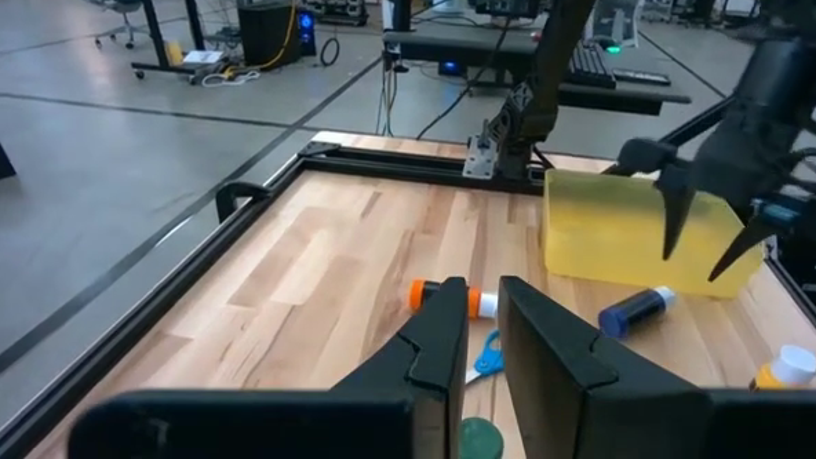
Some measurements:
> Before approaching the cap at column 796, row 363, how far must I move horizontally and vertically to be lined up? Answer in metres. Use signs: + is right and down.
[0.258, 0.166]
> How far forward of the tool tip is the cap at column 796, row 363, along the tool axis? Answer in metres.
0.183
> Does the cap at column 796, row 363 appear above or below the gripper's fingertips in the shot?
below
